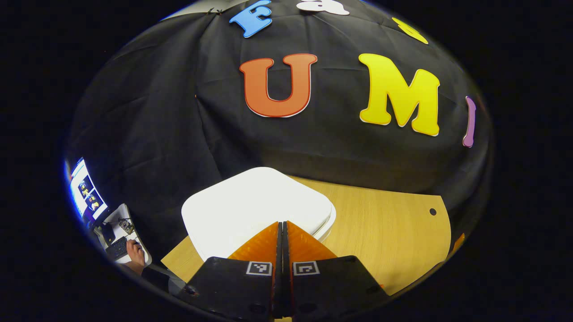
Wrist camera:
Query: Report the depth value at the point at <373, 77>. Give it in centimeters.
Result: 31.8 cm.
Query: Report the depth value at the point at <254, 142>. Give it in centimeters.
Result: 59.5 cm.
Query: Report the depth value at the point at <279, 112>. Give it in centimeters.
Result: 49.7 cm.
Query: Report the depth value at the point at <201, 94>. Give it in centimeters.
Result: 55.5 cm.
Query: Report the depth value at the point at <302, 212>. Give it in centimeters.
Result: 19.0 cm.
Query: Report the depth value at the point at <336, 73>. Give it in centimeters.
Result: 36.3 cm.
